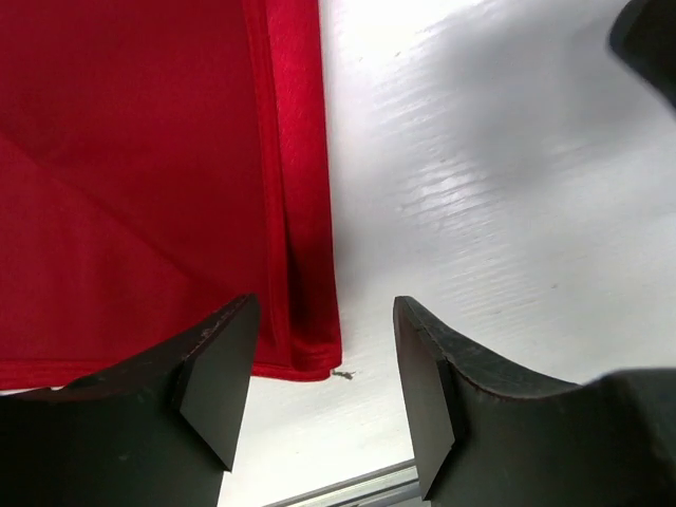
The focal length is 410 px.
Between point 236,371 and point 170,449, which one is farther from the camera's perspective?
point 236,371

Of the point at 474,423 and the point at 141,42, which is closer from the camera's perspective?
the point at 474,423

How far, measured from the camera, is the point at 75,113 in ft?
0.54

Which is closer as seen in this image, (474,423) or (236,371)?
(474,423)

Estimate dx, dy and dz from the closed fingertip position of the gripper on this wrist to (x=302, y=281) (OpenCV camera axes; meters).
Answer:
(-0.012, -0.006, 0.043)

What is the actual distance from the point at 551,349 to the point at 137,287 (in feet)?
0.69

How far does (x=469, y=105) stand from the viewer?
171 millimetres

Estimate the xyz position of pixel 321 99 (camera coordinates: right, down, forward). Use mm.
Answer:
(-8, -64, 165)

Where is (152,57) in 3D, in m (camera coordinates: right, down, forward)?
(-0.072, -0.077, 0.157)

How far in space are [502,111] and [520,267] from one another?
0.241 ft

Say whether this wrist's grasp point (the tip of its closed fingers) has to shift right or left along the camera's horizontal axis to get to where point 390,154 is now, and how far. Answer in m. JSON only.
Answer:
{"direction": "right", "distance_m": 0.027}

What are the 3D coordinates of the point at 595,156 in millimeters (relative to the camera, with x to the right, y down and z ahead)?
(112, -45, 181)

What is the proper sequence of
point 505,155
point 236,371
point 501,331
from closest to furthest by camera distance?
point 236,371 < point 505,155 < point 501,331

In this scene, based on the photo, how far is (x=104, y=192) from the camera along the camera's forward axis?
177mm

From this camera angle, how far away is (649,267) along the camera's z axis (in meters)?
0.20

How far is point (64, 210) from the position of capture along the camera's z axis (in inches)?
7.04

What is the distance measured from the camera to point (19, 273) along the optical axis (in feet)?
0.62

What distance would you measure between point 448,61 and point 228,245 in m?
0.12

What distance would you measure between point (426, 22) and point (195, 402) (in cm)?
15.7

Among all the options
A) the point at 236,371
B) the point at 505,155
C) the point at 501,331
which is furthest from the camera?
the point at 501,331

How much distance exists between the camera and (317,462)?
0.24 m

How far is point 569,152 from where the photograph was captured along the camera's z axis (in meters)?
0.18

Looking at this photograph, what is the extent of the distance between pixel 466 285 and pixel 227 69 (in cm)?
14.2

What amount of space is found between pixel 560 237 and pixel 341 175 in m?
0.11

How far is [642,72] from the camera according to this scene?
10.8 cm

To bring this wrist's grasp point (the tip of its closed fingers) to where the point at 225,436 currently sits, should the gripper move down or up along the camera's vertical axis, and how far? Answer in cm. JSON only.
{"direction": "down", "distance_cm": 3.5}

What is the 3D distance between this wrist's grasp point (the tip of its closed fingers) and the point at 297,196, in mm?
53
